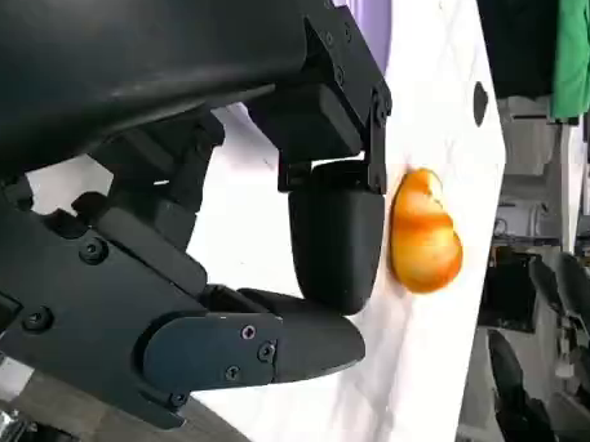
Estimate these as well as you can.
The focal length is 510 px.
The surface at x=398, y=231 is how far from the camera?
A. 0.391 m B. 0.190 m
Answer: A.
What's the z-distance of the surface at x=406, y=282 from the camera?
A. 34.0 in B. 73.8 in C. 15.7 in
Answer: C.
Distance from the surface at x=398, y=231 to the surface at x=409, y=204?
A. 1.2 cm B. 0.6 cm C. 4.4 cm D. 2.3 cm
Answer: D.
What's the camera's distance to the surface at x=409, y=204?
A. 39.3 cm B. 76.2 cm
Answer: A.
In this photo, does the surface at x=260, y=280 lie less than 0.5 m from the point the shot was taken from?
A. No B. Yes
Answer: B.
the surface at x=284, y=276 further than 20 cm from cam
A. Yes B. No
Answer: A.
